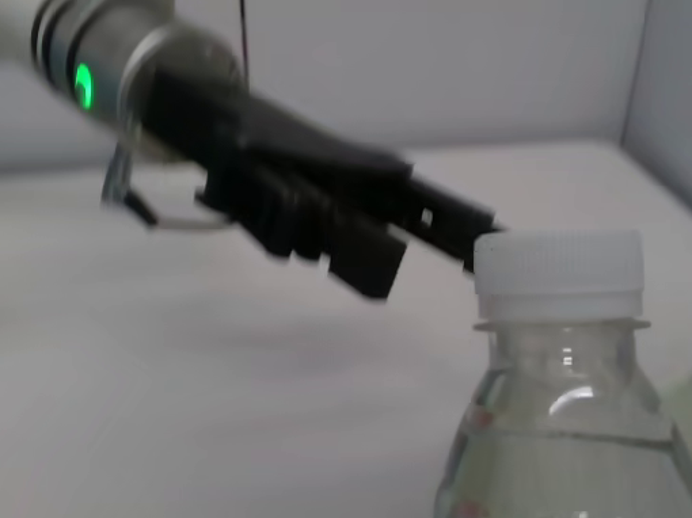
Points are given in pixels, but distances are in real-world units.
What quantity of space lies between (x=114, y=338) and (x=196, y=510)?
157mm

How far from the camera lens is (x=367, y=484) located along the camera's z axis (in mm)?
418

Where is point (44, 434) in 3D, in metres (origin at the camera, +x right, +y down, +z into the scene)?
(-0.162, 0.094, 0.446)

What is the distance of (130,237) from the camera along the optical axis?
0.63 metres

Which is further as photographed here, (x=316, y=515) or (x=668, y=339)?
(x=668, y=339)

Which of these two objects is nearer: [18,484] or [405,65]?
[18,484]

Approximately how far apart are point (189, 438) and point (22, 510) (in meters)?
0.09

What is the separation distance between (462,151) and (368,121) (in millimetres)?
96

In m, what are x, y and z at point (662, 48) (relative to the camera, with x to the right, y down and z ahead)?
(0.278, -0.185, 0.724)

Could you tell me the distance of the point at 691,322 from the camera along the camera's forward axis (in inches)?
21.43

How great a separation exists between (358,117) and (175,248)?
0.23m

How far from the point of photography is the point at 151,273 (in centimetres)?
58.7

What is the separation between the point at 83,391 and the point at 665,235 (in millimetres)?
445

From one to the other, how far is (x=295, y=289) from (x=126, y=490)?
19.8 centimetres

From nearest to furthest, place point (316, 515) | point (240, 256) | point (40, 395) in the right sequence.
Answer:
point (316, 515)
point (40, 395)
point (240, 256)

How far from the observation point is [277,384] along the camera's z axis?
19.04 inches

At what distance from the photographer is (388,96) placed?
75.3 cm

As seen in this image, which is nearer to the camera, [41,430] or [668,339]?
[41,430]

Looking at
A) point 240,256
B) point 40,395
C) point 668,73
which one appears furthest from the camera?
point 668,73

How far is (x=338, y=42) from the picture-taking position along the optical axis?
716mm

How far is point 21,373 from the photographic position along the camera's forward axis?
0.49 meters

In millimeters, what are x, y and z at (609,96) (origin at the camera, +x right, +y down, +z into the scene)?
(253, -156, 790)

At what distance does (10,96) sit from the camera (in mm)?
695
